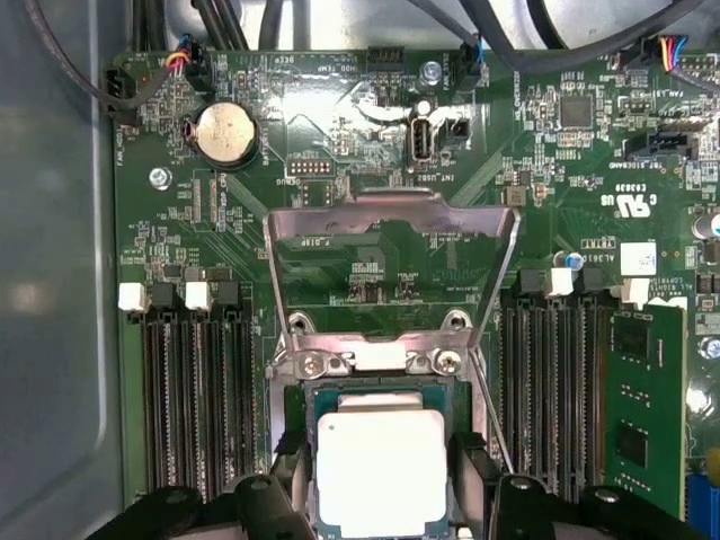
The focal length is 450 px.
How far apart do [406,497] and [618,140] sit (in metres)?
0.146

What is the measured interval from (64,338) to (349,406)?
0.090m

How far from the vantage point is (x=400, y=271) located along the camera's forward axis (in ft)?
0.514

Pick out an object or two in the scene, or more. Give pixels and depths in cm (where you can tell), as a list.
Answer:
- coin battery (229,134): 14.9 cm
- cpu cover (388,211)
- green memory stick (642,405): 13.7 cm

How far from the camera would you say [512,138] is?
15.8 cm

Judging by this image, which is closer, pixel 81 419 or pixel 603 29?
pixel 81 419

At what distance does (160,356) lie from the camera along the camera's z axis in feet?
0.496

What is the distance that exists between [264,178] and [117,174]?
5.1cm

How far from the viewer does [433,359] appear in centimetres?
15.2

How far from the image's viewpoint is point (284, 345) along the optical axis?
15.3 cm

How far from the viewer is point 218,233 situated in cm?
15.5

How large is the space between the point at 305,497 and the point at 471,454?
0.053 m

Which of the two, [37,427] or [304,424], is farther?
[304,424]

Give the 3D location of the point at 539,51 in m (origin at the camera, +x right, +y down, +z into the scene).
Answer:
(0.062, -0.076, 0.155)

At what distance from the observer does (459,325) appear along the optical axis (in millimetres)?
157

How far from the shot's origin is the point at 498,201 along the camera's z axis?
0.518 ft

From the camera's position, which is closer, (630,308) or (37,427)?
(37,427)

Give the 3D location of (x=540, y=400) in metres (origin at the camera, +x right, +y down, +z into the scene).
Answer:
(0.063, 0.046, 0.156)
